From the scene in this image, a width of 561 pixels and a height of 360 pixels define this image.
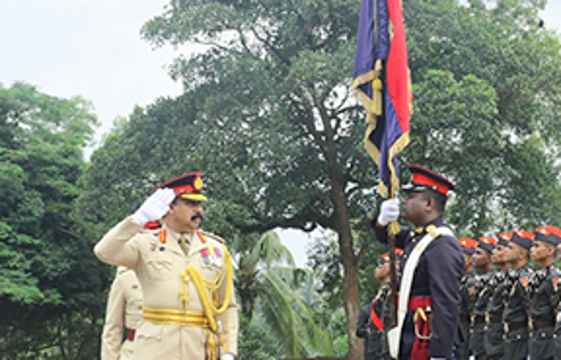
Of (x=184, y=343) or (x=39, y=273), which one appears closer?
(x=184, y=343)

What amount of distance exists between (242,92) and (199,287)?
24.2 metres

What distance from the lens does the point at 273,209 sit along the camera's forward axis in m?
33.2

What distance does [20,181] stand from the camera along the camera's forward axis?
37.6 metres

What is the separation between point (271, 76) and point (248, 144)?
173 cm

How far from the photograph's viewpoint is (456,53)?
32082 mm

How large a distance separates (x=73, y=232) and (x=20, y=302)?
255cm

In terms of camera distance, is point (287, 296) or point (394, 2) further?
point (287, 296)

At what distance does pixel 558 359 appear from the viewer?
949cm

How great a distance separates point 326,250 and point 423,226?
28.8 meters

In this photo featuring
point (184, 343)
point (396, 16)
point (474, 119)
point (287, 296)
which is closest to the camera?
point (184, 343)

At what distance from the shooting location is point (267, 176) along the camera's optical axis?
32467 millimetres

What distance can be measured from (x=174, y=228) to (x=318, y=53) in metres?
23.6

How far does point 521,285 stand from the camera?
1034cm

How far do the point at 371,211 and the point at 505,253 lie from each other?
75.6 feet

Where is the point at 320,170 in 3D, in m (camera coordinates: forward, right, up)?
(33.07, 1.00, 0.24)

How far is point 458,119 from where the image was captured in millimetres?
29697

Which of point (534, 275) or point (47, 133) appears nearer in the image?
point (534, 275)

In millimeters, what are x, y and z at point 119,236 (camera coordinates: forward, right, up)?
(6999, -829, -295)

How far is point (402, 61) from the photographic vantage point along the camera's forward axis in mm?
9393

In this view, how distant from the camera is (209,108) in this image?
102 feet

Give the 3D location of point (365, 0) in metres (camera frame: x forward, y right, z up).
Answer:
(9.95, 0.64, 1.35)

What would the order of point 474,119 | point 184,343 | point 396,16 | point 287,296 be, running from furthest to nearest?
point 287,296
point 474,119
point 396,16
point 184,343
